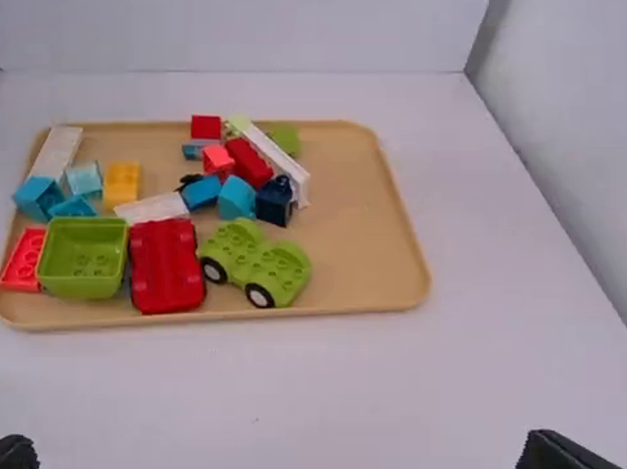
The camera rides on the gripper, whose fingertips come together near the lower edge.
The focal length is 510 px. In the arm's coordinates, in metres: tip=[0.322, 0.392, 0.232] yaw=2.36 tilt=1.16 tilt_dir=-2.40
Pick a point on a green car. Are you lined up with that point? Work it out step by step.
Green car: pixel (271, 271)
Spot straight below the gripper: below the picture
Error right in the picture ≈ 0.014 m
Error up in the picture ≈ 0.251 m
Picture right, in the arm's axes = (cos(yaw), sin(yaw)) = (cos(2.36), sin(2.36)) = (-0.710, 0.704)
Picture up, in the arm's axes = (-sin(yaw), cos(yaw)) = (-0.704, -0.710)
Move = error right · picture right + error up · picture up = 0.014 · (-0.710, 0.704) + 0.251 · (-0.704, -0.710) = (-0.187, -0.168) m
Goal = tip + move = (0.322, 0.392) + (-0.187, -0.168) = (0.135, 0.224) m
Length of the move = √((-0.187)² + (-0.168)²) = 0.251 m
Lined up (within 0.02 m)? 0.251 ≥ 0.02, so no
